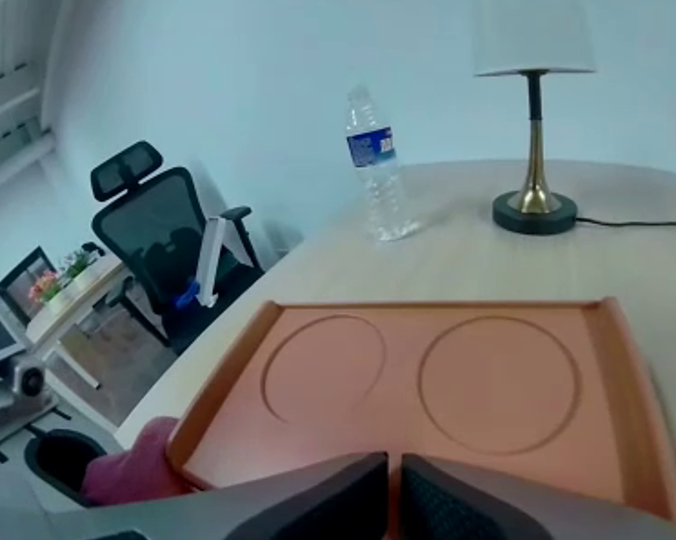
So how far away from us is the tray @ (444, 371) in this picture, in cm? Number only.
12.6
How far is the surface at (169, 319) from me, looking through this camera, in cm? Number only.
125.5
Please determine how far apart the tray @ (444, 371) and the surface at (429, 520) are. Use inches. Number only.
2.9
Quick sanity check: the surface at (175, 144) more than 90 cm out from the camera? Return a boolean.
true
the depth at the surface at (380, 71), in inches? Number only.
29.4
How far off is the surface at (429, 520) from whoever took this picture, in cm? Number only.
6.4
